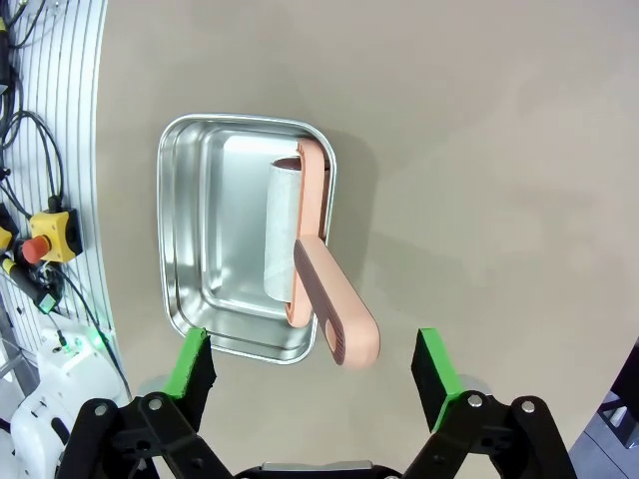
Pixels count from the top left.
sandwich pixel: Not in frame.
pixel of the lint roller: (x=299, y=249)
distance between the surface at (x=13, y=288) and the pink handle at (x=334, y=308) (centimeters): 86
